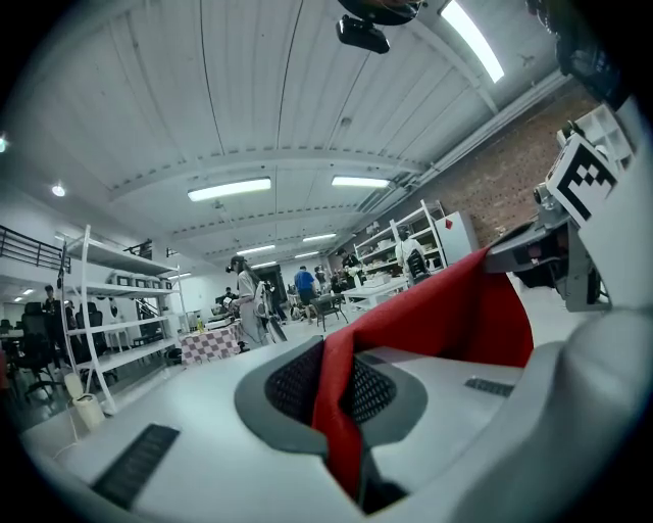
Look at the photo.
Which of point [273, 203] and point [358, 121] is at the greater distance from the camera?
Point [273, 203] is further.
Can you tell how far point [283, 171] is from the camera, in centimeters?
About 239 centimetres.
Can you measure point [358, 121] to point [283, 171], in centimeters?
That's roughly 143 centimetres.
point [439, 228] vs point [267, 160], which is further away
Probably point [439, 228].
